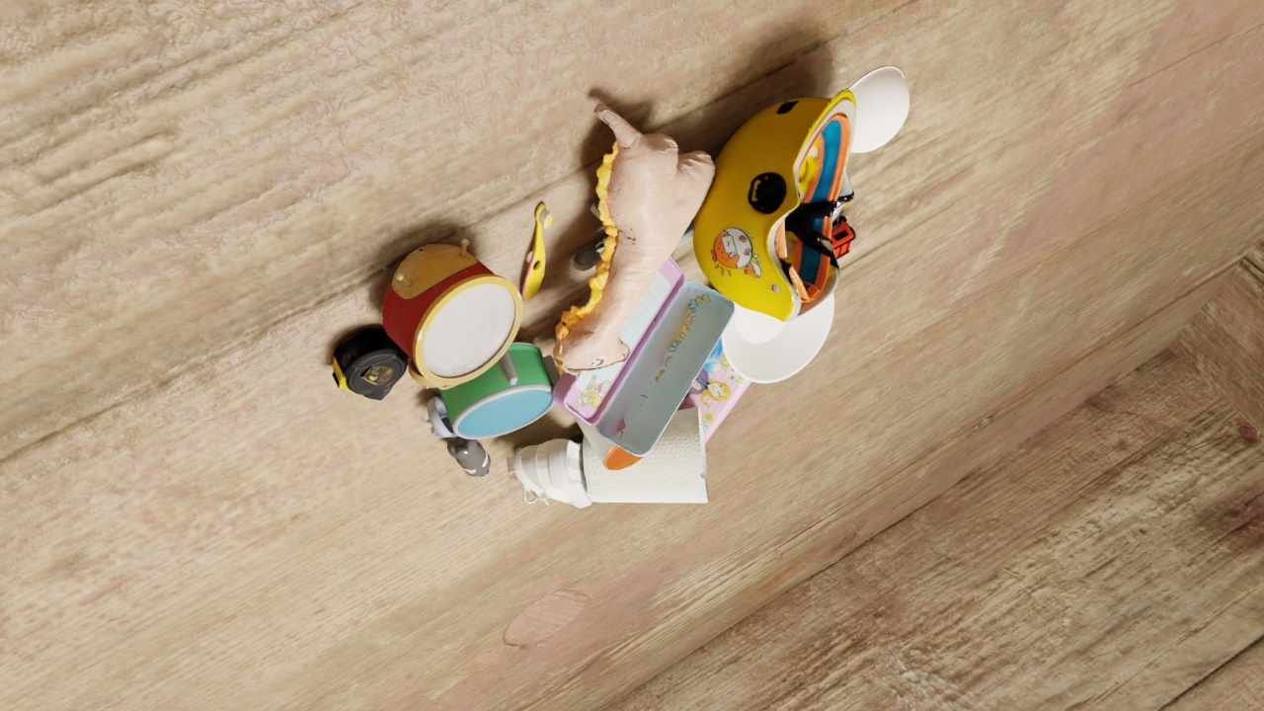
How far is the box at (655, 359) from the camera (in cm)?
102.6
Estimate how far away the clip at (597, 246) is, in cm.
97.2
